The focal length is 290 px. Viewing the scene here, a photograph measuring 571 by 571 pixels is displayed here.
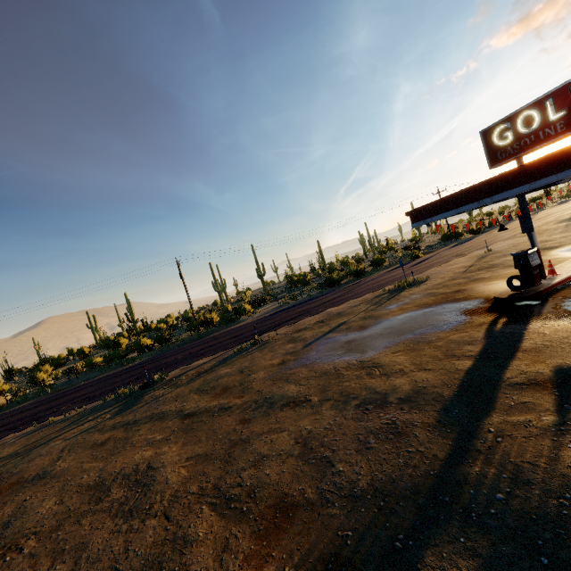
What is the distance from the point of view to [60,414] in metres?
15.3

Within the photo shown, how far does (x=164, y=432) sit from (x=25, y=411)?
16.7 m

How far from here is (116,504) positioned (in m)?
6.60

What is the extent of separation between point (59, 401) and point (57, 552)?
16.9 metres

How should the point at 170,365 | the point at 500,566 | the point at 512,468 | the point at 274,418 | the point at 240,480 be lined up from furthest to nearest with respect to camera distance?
the point at 170,365 → the point at 274,418 → the point at 240,480 → the point at 512,468 → the point at 500,566

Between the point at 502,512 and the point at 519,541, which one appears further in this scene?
the point at 502,512

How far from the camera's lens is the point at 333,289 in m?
32.1

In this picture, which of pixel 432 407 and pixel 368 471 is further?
pixel 432 407

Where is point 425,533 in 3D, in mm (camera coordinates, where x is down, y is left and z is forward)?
(3350, -1889, 3863)

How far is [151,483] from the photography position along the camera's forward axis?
696 centimetres

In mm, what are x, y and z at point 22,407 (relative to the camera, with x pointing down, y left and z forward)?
(8951, 19312, 20984)

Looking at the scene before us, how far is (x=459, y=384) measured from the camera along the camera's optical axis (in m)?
6.90

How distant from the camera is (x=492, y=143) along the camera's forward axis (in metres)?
11.1

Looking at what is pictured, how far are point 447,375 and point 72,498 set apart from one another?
10.2 metres

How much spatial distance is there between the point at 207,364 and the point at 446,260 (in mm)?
22758

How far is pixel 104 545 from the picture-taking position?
5449mm

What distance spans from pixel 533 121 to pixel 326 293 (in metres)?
21.9

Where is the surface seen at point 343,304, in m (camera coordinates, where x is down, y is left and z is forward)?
(1.41, -4.24, 21.05)

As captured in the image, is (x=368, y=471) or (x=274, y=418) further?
(x=274, y=418)

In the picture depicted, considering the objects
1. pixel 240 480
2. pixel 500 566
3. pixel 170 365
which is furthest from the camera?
pixel 170 365

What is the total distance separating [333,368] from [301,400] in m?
2.03

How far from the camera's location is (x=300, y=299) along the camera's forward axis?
106ft

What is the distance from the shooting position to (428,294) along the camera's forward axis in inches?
646
